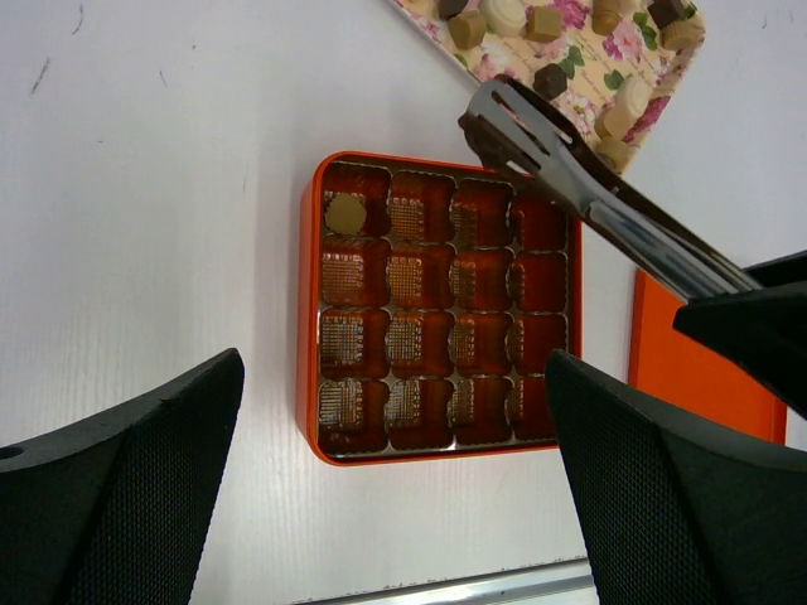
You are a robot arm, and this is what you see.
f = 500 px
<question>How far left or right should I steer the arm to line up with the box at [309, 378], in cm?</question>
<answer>left by 4.9 cm</answer>
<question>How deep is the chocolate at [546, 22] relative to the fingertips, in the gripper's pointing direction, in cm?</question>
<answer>32.2 cm</answer>
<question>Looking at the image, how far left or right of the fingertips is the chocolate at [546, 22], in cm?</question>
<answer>right by 11.4 cm</answer>
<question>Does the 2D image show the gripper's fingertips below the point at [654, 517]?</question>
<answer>no</answer>
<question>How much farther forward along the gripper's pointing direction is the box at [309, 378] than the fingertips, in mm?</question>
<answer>63 mm</answer>
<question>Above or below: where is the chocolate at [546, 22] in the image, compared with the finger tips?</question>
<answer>above</answer>
